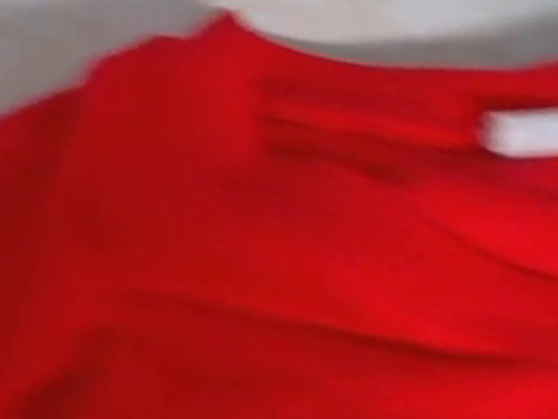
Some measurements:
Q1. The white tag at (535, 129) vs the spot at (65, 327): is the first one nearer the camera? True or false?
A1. False.

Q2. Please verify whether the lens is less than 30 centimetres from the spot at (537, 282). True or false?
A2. True.

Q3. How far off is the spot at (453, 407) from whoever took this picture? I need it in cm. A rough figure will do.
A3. 21 centimetres.

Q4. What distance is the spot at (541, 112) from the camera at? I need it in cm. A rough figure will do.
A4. 24 centimetres.

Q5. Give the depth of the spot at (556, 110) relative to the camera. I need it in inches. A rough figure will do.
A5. 9 inches.

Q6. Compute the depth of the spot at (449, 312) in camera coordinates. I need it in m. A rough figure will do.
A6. 0.21 metres.

